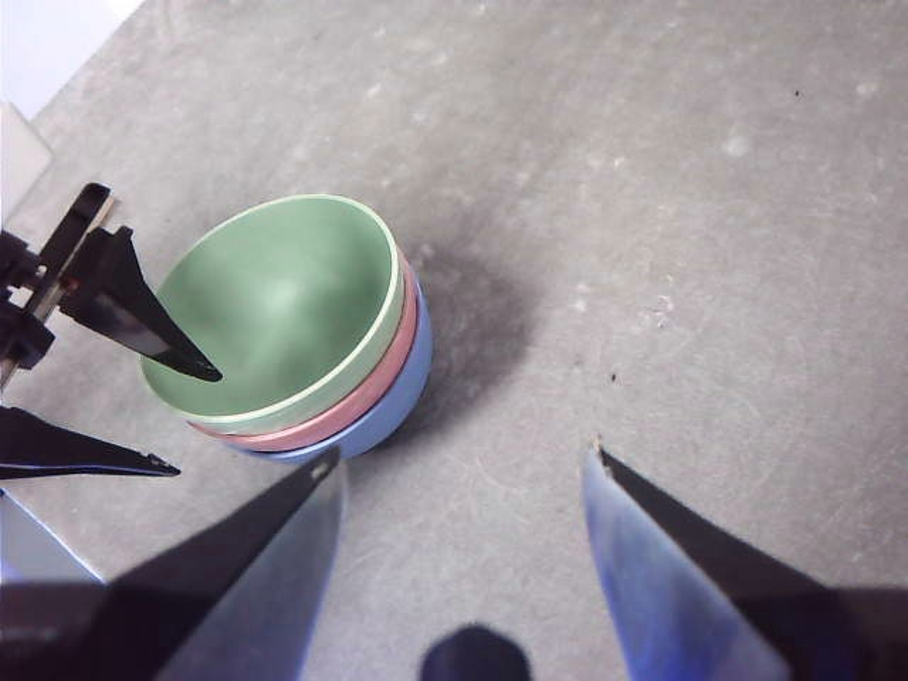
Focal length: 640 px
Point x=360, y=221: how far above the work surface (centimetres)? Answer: 9.9cm
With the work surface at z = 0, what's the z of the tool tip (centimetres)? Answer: 22.4cm
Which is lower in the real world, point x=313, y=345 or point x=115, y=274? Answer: point x=313, y=345
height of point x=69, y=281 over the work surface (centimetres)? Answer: 17.5cm
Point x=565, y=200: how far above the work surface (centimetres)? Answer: 0.0cm
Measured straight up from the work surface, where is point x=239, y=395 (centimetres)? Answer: 5.4cm
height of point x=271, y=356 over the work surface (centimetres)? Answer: 3.9cm
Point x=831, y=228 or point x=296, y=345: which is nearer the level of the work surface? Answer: point x=831, y=228
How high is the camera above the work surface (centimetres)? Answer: 34.7cm
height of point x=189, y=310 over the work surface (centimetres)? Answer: 9.3cm
